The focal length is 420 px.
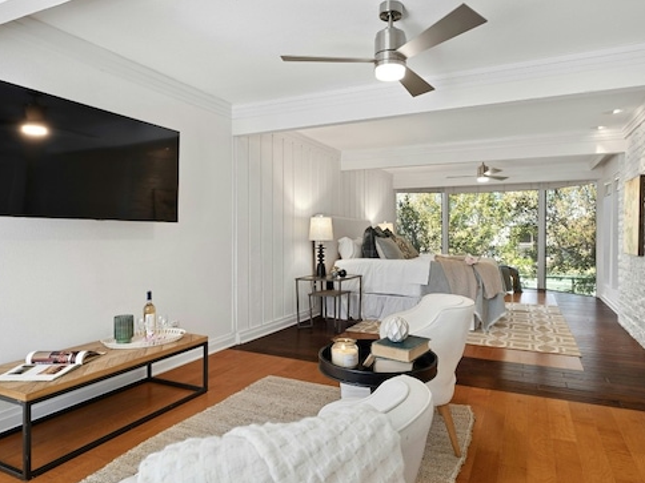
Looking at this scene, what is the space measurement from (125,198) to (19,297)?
89 centimetres

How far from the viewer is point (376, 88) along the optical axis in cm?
362

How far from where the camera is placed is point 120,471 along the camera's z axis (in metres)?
2.15

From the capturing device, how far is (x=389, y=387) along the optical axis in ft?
3.70

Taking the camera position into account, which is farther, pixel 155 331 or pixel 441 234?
pixel 441 234

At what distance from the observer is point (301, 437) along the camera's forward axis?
79 centimetres

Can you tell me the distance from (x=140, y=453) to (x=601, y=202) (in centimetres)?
791

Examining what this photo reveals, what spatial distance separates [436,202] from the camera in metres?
9.34

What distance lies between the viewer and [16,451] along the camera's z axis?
2403mm

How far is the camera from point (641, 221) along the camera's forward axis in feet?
14.0

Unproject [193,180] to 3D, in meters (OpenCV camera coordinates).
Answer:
(-1.16, -0.56, 3.91)

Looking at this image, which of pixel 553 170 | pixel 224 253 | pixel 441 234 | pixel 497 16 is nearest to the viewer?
pixel 497 16

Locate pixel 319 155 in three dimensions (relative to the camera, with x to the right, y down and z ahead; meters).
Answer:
(-0.04, -1.25, 6.07)

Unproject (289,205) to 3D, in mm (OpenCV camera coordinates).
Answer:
(-403, -458, 5380)

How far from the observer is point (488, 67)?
316cm

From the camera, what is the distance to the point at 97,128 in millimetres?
2887

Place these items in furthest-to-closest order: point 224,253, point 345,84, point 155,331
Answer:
point 224,253
point 345,84
point 155,331

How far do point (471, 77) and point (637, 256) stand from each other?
289 centimetres

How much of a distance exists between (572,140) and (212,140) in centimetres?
444

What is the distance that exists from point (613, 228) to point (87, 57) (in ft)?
23.8

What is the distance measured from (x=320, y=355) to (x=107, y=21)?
7.87 feet

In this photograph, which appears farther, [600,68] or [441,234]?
[441,234]

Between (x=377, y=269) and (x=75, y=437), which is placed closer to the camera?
(x=75, y=437)
